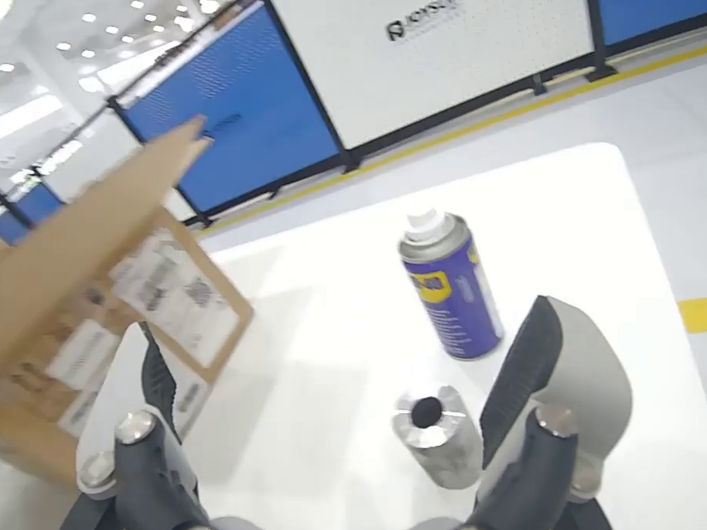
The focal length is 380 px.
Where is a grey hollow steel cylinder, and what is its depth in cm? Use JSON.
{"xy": [434, 428], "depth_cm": 18.2}
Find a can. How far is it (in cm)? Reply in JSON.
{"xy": [437, 249], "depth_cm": 20.9}
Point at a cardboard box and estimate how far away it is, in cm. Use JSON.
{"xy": [18, 343], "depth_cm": 24.1}
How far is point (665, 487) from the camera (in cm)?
15.7
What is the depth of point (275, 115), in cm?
253.6
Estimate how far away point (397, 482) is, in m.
0.220
